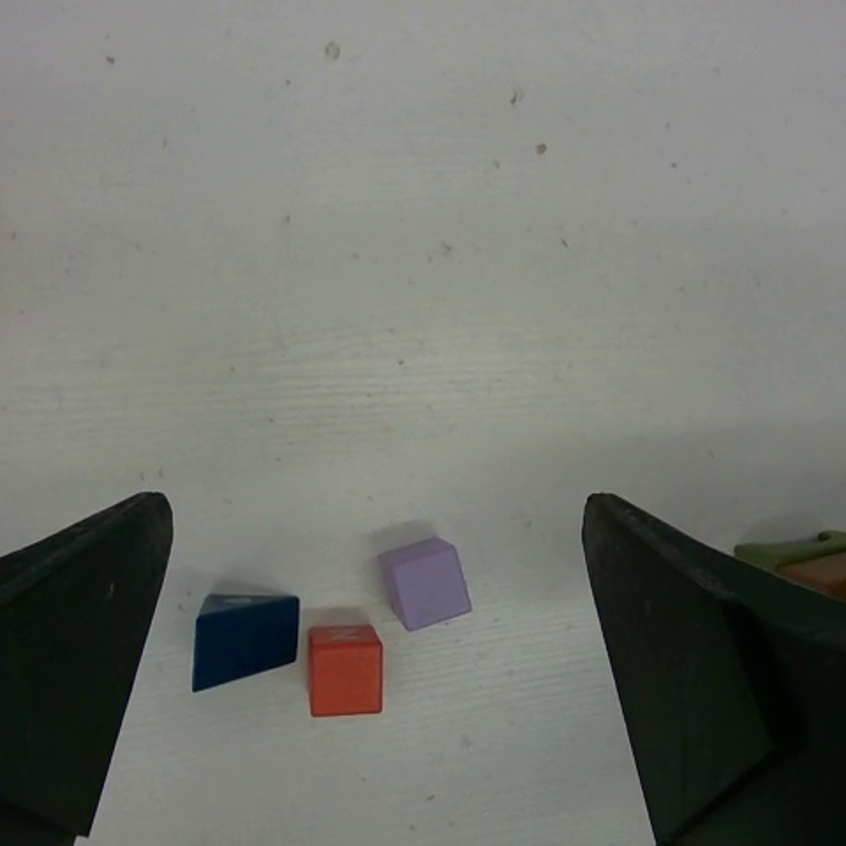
Operator: If something were placed exactly halfway between the brown block seen at (838,577) and the lilac cube seen at (425,582), would it appear to the left of the brown block seen at (838,577)?
Robot: Yes
Operator: Imagine wiping the image blank with a sideways stroke beginning at the left border. Does the green block seen at (771,556) vanish ahead of the centre point?
Robot: No
Operator: Which way should a wrist camera swing, right or left, to re-center its view from the brown block seen at (838,577) to the orange-red cube seen at (348,661)?
Robot: Left
Operator: Should I tell a person facing the camera to turn to their right from the green block seen at (771,556) to find the orange-red cube seen at (348,661)?
Robot: Yes
